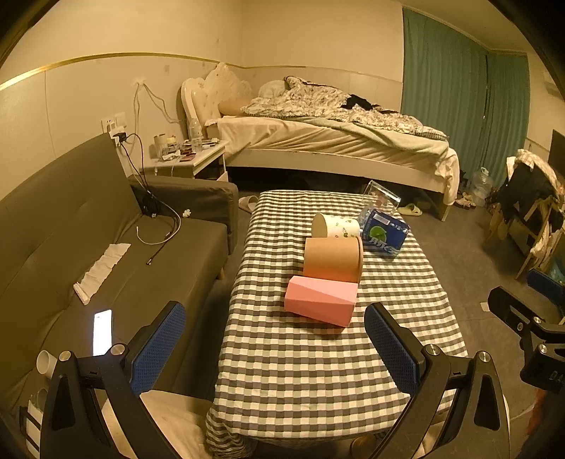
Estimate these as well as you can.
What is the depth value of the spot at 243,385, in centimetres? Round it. around 23 cm
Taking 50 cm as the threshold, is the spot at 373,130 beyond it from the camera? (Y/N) Y
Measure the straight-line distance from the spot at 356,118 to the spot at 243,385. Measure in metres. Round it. around 1.60 m
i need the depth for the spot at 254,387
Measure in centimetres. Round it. around 23 cm
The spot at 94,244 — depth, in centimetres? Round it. around 65 cm
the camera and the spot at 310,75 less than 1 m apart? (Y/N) N
